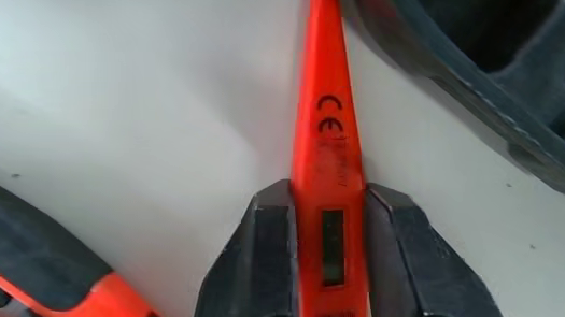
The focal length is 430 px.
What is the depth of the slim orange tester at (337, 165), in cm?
9.2
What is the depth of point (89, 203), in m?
0.097
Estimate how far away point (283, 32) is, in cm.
9.3
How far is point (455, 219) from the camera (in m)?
0.100
